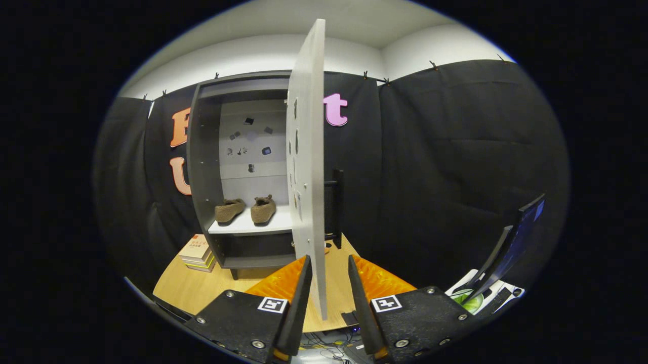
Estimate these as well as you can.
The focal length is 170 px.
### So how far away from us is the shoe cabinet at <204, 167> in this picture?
~49.5cm.

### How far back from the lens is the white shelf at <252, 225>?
~54.3cm.

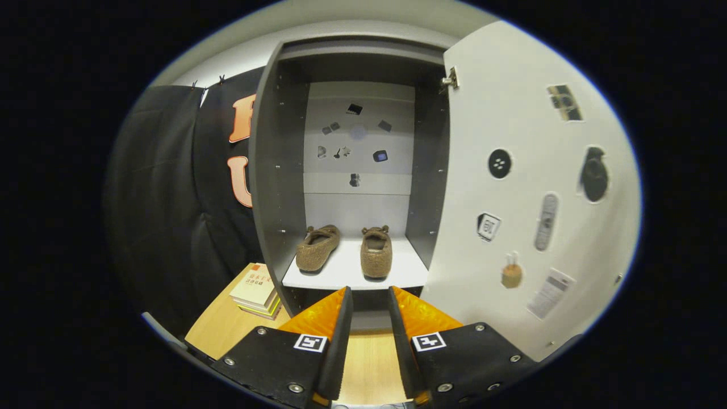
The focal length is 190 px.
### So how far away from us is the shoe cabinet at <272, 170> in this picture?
~33.0cm.

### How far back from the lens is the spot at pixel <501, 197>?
~17.7cm.

